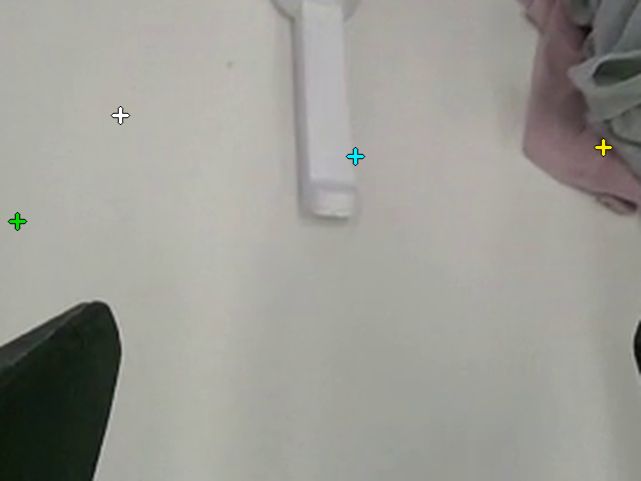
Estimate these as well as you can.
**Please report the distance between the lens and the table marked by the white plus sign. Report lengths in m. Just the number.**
0.558

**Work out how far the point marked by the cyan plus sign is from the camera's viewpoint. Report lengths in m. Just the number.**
0.570

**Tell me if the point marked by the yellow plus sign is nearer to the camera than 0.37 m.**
no

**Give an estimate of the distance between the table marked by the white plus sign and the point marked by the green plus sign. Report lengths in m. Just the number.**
0.091

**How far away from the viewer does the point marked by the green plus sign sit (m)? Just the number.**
0.518

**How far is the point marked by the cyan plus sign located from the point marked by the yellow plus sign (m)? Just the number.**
0.171

